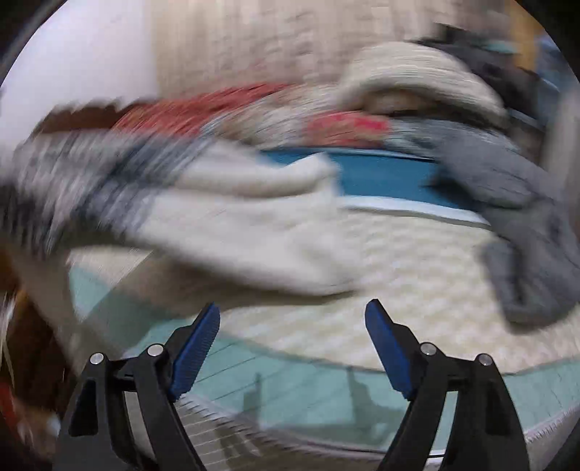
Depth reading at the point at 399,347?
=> Somewhere near 7.3 cm.
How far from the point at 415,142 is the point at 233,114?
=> ~64.0 cm
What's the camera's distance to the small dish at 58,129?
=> I don't see the small dish anywhere in the frame.
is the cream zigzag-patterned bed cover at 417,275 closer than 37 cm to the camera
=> yes
